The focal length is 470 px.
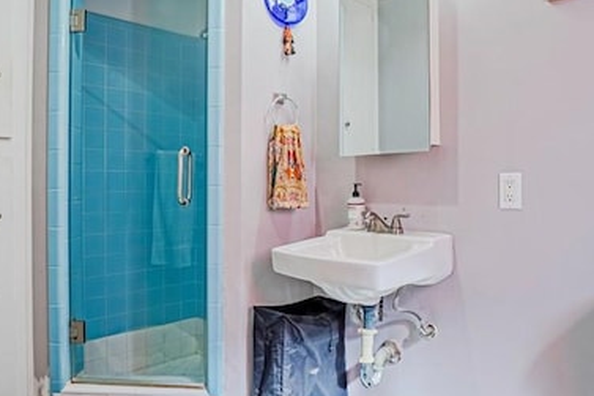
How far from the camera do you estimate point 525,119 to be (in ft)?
4.83

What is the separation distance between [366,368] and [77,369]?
48.8 inches

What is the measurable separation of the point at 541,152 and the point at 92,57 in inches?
78.5

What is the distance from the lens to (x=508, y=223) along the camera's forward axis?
1.52 m

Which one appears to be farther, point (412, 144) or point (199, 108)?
point (199, 108)

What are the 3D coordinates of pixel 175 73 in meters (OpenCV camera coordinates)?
(-0.65, -0.67, 2.53)

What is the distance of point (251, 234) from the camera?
194 cm

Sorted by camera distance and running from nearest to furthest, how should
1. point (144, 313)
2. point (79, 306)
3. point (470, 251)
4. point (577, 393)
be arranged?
point (577, 393), point (470, 251), point (79, 306), point (144, 313)

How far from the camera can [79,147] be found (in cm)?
208

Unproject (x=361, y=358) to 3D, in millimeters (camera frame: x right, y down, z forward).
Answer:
(248, 609, 1771)

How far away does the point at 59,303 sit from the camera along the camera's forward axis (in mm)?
1937

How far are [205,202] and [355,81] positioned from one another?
0.83 m

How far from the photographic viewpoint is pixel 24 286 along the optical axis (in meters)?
1.89

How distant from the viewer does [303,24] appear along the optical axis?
2.10m

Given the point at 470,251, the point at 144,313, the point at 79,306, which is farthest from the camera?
the point at 144,313

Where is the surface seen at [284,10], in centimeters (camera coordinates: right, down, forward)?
(-5, -81, 202)

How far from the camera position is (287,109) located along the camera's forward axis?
2.07 m

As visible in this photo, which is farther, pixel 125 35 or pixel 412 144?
pixel 125 35

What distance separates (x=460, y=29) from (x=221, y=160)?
3.38 feet

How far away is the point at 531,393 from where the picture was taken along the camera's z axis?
4.82 feet

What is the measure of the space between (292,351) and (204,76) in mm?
1278

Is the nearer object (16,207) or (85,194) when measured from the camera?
(16,207)

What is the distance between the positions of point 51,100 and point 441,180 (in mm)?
1568
